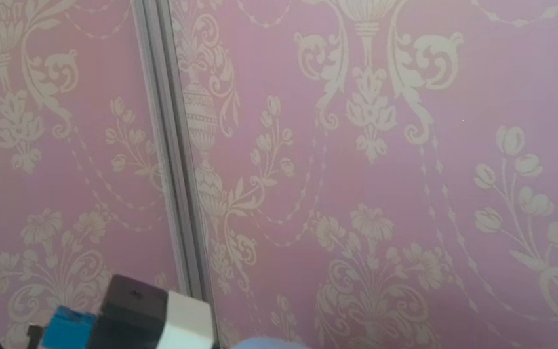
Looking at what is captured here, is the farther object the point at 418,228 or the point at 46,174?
the point at 46,174

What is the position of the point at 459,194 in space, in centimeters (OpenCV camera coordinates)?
(16.7, 1.5, 42.3)

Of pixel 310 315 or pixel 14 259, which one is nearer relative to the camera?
pixel 14 259

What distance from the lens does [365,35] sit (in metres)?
0.426

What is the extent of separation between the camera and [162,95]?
2.070ft

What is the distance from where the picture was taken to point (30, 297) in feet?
1.864

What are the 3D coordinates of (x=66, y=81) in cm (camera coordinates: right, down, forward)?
(-27.1, -11.2, 54.3)

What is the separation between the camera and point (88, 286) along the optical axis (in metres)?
0.629

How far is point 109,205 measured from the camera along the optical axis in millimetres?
628

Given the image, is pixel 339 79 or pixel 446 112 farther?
pixel 339 79

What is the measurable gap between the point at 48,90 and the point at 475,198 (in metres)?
0.491

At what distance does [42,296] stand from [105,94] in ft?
0.852

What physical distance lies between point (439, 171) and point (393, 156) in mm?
47

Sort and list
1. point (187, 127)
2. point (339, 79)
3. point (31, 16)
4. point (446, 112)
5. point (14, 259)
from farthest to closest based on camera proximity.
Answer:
point (187, 127), point (14, 259), point (31, 16), point (339, 79), point (446, 112)

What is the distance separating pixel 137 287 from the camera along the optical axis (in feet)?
0.608

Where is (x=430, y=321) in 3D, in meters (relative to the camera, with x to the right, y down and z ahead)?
(0.161, 0.144, 0.497)

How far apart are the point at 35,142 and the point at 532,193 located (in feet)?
1.751

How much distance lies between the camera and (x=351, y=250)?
1.757 feet

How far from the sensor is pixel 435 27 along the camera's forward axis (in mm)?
381

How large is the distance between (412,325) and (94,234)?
16.77 inches

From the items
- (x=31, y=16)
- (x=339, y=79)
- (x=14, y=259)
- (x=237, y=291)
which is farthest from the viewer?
(x=237, y=291)

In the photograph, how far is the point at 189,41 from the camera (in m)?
0.599

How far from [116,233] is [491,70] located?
52.2cm
